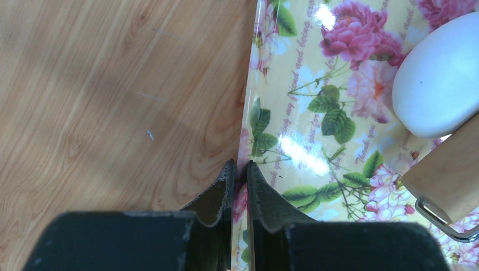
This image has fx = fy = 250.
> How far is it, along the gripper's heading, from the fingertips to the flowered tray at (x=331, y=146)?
0.009 meters more.
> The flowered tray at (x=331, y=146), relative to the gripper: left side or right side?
The flowered tray at (x=331, y=146)? right.
